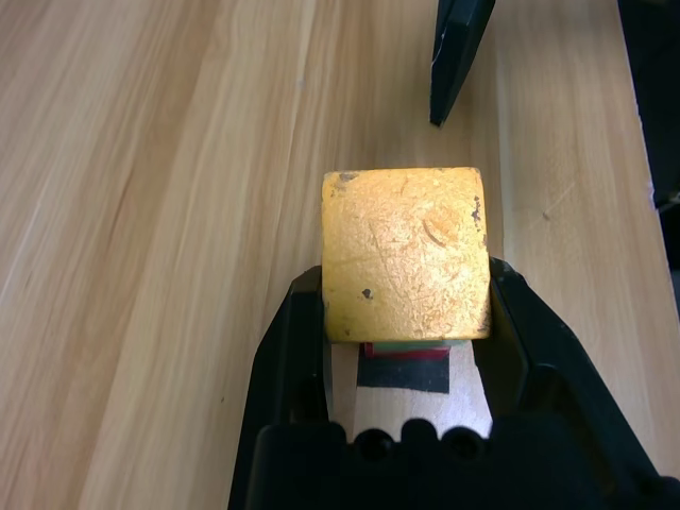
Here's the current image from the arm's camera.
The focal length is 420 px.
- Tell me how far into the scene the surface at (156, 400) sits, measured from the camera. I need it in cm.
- 22.9 cm
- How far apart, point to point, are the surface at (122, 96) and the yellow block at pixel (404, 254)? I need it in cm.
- 29.8 cm
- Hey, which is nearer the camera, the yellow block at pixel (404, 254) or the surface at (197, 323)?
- the yellow block at pixel (404, 254)
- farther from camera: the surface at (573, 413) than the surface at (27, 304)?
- nope
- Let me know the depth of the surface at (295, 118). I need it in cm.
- 29.5 cm
